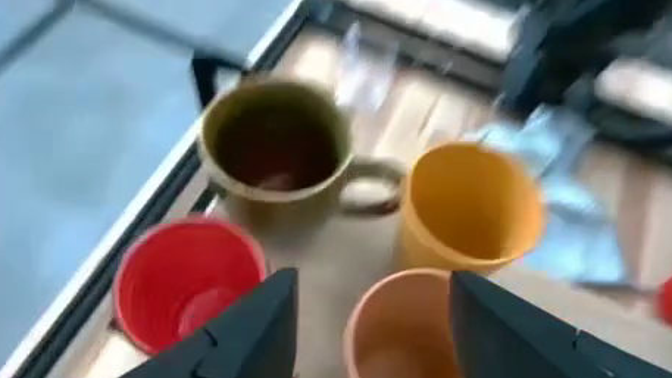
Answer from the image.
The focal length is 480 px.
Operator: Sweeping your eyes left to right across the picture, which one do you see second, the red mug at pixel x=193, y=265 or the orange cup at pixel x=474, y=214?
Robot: the orange cup
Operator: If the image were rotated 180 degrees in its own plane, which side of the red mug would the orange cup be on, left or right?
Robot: left
